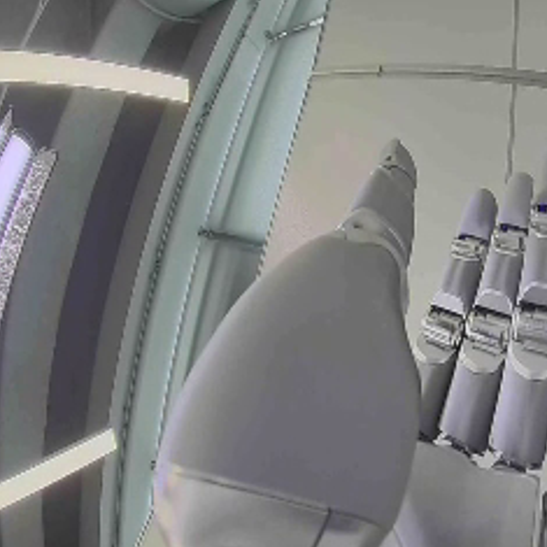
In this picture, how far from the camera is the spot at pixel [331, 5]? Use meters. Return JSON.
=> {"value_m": 1.32}
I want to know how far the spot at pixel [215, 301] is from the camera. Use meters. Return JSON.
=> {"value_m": 2.02}
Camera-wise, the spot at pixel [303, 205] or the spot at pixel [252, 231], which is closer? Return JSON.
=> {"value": "spot at pixel [303, 205]"}
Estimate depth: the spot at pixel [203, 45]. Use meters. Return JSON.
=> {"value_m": 1.85}
